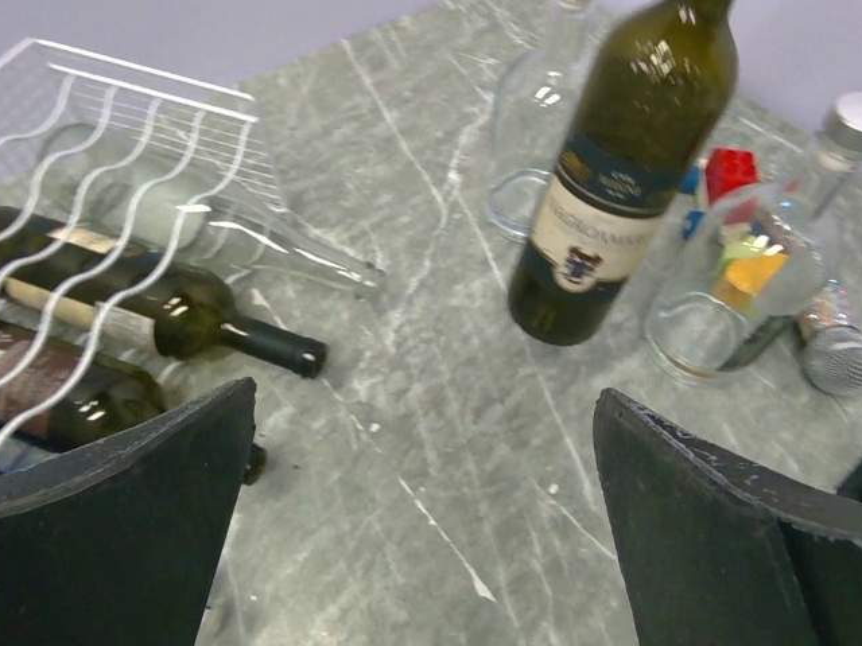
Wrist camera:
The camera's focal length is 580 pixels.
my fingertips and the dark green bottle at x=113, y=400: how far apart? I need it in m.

The dark green bottle at x=113, y=400 is 0.325 meters away.

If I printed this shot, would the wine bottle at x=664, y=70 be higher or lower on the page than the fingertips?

The wine bottle at x=664, y=70 is higher in the shot.

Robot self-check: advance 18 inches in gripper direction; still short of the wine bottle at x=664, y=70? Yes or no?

no

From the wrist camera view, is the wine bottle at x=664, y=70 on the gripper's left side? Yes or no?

no

